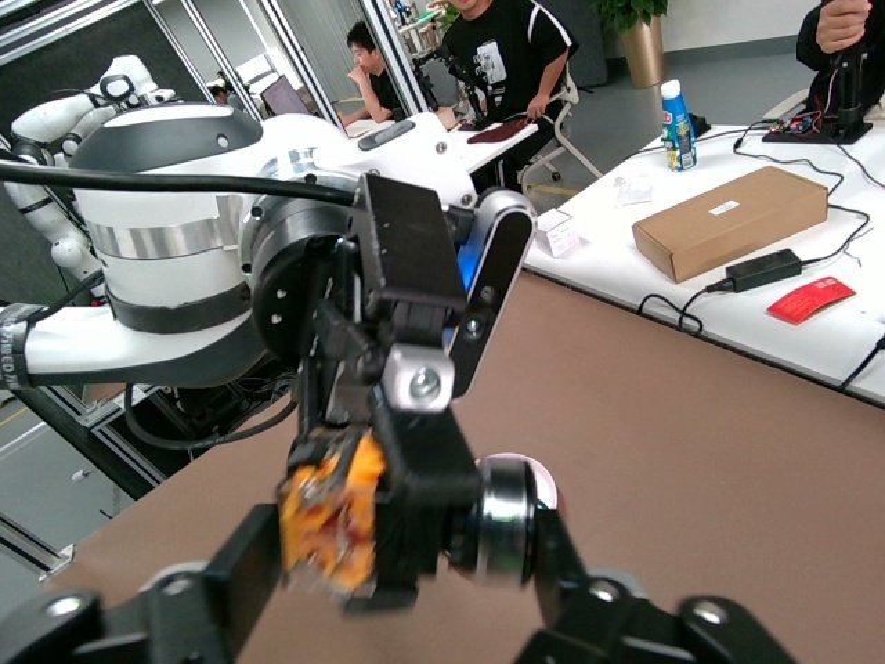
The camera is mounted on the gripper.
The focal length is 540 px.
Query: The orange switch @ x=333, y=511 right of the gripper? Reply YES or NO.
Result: NO.
